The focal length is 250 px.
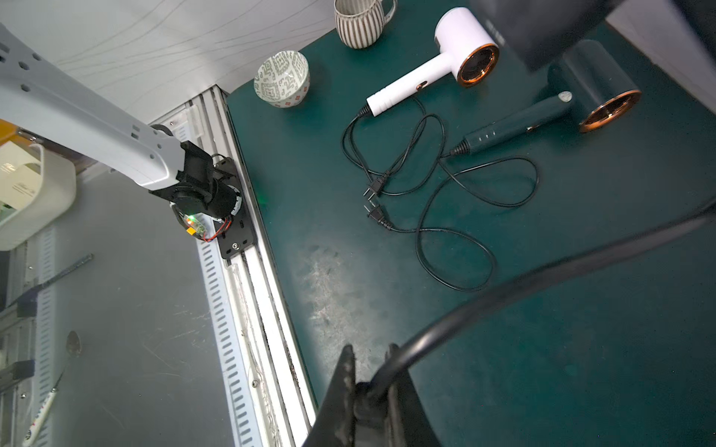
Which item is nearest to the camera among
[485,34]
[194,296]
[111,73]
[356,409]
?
[356,409]

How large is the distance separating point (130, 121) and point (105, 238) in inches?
17.36

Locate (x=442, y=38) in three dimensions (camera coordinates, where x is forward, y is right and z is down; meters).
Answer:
(0.460, 0.140, -0.306)

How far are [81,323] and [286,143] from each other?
1.746 feet

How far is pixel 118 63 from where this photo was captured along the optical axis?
512 mm

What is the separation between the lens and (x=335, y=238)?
44.9 centimetres

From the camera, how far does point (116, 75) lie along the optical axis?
529 millimetres

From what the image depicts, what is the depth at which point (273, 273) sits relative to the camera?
45.4 centimetres

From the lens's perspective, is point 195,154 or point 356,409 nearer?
point 356,409

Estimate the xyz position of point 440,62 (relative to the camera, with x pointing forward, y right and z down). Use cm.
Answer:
(45.8, 13.5, -26.5)

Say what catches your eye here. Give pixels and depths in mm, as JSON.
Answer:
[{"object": "white hair dryer", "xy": [438, 66], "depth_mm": 459}]

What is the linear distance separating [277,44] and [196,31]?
6.48 inches

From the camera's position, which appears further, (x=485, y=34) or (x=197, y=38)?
(x=197, y=38)

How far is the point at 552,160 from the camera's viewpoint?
1.348 feet

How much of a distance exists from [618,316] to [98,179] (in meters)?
1.063

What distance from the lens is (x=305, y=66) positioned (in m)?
0.515

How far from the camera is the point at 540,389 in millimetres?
327

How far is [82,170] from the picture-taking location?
25.39 inches
